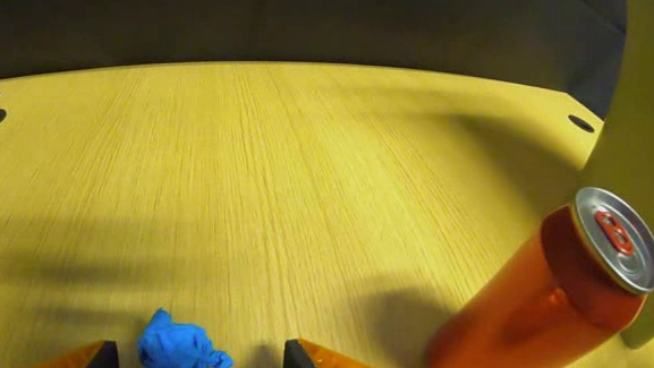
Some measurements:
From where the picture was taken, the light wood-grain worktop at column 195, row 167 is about 25.4 cm away.
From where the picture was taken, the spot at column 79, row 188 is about 20.8 cm away.
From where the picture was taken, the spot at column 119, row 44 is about 32.7 cm away.
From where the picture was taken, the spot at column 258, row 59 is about 41.0 cm away.
